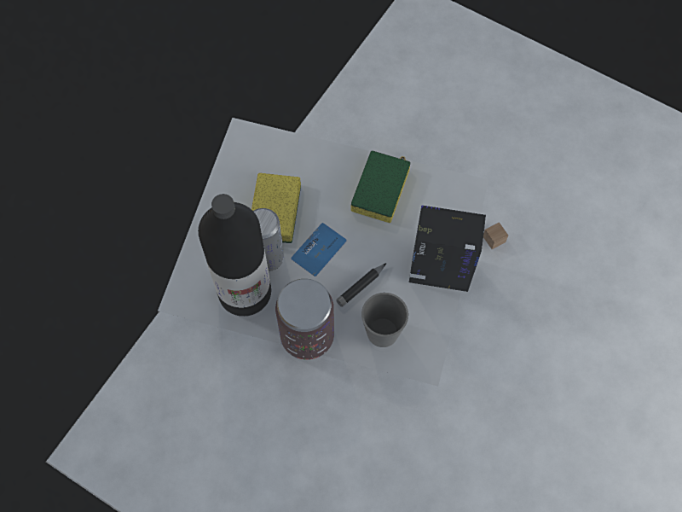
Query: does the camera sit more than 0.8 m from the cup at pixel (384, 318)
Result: yes
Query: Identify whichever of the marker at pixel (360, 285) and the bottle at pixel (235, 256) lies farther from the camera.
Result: the marker
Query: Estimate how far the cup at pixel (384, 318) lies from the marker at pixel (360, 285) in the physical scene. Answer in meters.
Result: 0.07 m
